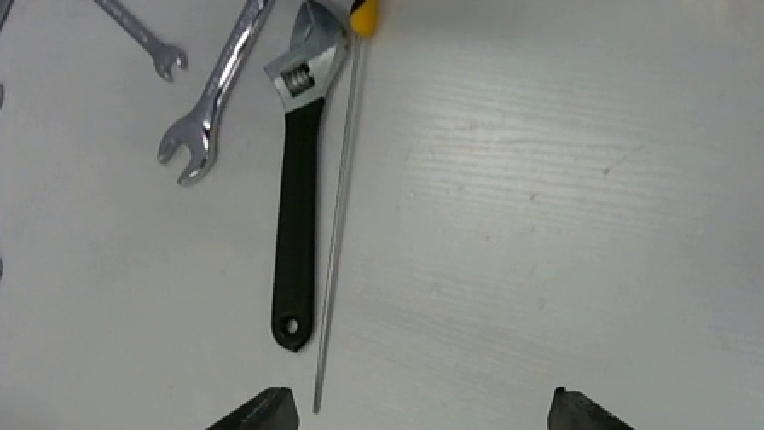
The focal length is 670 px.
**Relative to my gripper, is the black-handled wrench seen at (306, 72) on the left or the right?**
It's left for the black-handled wrench seen at (306, 72).

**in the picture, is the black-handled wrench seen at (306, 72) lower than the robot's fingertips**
No.

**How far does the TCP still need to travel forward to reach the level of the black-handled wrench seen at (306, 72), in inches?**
I'd say 10.0 in.

